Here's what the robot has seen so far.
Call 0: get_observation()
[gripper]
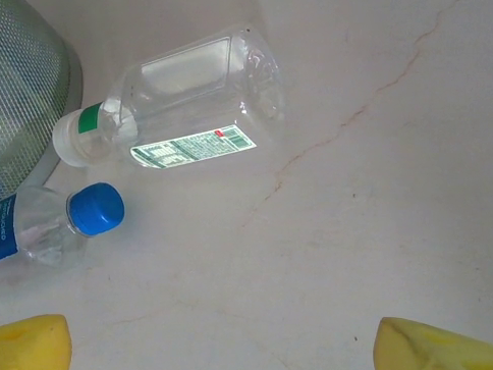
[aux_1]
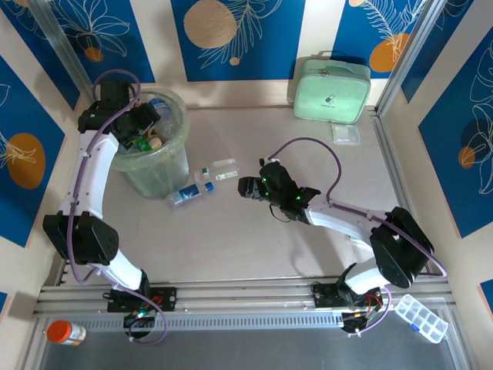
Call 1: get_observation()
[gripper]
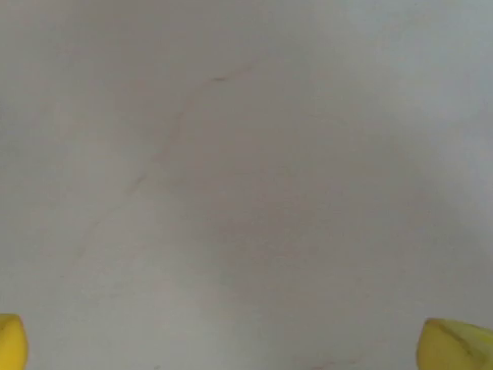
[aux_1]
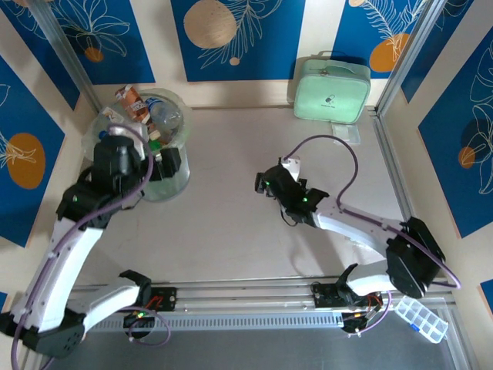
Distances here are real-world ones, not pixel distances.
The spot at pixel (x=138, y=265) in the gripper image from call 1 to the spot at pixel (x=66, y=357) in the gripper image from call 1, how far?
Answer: 6.9 centimetres.
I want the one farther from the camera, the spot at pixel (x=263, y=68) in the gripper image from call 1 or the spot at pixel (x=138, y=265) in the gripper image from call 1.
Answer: The spot at pixel (x=263, y=68) in the gripper image from call 1.
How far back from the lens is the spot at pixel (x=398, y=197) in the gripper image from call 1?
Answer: 24.8 centimetres.
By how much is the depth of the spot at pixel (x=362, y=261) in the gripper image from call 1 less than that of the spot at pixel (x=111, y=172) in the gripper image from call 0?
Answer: 6.1 centimetres.
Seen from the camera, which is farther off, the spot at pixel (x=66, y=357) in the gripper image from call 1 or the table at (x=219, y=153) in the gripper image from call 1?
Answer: The table at (x=219, y=153) in the gripper image from call 1.
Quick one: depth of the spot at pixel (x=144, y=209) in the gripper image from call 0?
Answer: 27.1 centimetres.
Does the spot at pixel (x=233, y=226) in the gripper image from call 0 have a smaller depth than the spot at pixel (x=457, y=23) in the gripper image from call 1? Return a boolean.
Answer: True
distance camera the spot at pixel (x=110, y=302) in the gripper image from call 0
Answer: 25.5 centimetres.
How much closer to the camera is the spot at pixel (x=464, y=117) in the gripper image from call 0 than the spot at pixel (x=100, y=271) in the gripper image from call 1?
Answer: 3.7 centimetres.
